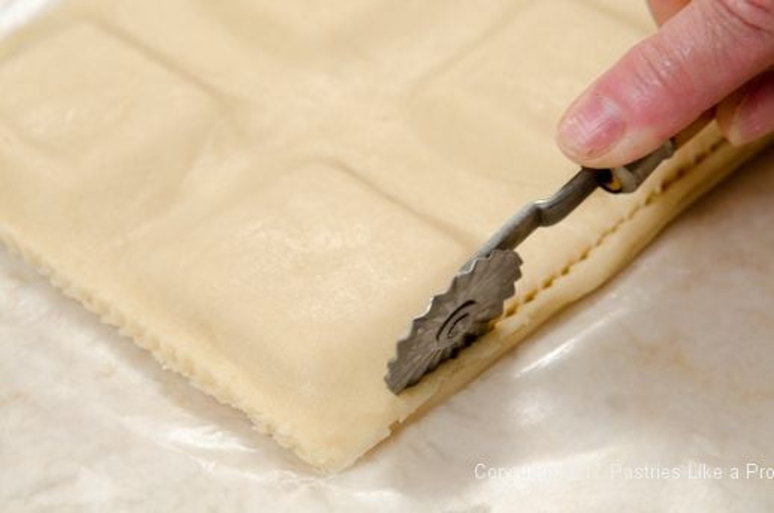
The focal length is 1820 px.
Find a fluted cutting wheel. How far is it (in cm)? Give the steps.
Location: (454, 317)
Edges: (387, 385), (517, 255)
Span in pixels = sqrt((517 - 387)**2 + (385 - 255)**2) = 184 px
Actual span ~ 3.7 cm
Distance from the camera = focal length * actual span / span in pixels = 1820 * 3.7 / 184 = 36.6 cm
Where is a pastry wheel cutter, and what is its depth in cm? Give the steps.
Location: (504, 269)
Edges: (384, 377), (701, 123)
Span in pixels = sqrt((701 - 384)**2 + (377 - 123)**2) = 406 px
Actual span ~ 8.2 cm
Distance from the camera = focal length * actual span / span in pixels = 1820 * 8.2 / 406 = 36.8 cm
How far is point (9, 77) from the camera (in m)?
0.432
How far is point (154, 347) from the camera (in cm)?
38.9
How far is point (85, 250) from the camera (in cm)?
39.9
